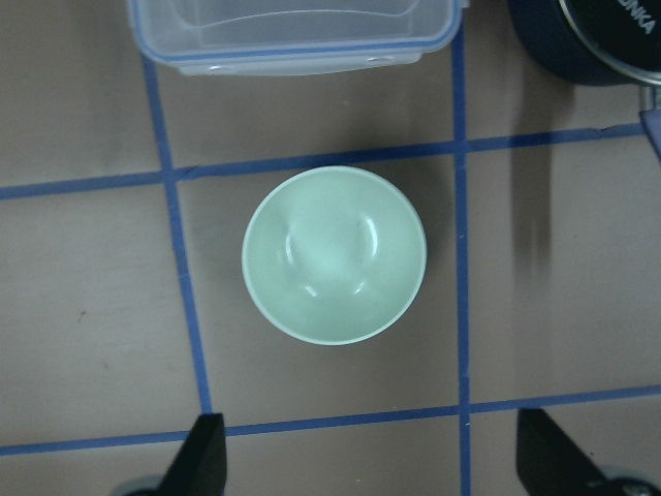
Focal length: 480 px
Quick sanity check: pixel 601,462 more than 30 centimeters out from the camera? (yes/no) Yes.
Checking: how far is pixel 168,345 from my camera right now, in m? 0.425 meters.
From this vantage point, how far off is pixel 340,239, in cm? 40.3 centimeters.
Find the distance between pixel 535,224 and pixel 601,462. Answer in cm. 25.1 centimeters.
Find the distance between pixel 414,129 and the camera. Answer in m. 0.385 meters.
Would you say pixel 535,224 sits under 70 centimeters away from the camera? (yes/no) Yes.
